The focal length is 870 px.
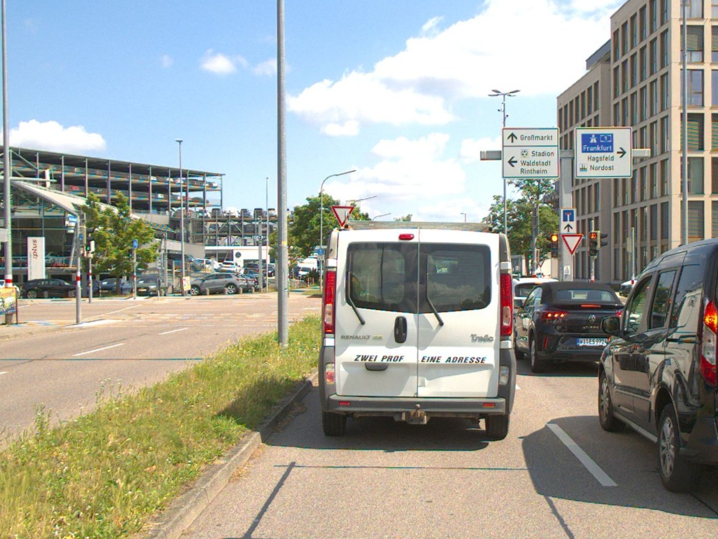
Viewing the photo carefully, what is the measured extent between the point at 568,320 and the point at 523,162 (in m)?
17.9

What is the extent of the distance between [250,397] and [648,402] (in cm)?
427

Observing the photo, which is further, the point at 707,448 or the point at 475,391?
the point at 475,391

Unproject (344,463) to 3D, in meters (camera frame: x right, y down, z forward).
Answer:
(-0.12, 1.55, 7.34)

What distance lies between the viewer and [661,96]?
7478 cm

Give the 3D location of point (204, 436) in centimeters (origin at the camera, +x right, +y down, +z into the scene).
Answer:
(-134, 139, 774)

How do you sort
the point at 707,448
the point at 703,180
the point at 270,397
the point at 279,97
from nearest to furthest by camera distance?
the point at 707,448 < the point at 270,397 < the point at 279,97 < the point at 703,180

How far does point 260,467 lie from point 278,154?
385 inches

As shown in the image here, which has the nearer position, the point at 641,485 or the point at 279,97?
the point at 641,485

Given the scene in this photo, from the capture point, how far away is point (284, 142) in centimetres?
1625

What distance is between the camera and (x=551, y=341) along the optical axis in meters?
14.1

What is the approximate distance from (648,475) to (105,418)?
509 cm

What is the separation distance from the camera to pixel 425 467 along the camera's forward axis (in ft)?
24.7

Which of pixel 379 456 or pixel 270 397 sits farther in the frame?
pixel 270 397

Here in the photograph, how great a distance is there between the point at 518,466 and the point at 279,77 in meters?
10.6

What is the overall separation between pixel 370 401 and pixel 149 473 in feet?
7.74

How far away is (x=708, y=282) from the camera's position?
6.00 metres

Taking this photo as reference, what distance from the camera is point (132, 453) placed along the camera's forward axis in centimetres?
635

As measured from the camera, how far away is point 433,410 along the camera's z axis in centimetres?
789

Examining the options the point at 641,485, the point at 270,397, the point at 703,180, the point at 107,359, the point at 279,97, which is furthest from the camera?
the point at 703,180

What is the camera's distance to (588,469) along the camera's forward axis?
7.13m

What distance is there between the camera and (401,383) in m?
8.13

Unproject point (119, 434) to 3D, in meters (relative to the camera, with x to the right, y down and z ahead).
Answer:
(-1.93, 1.27, 7.24)
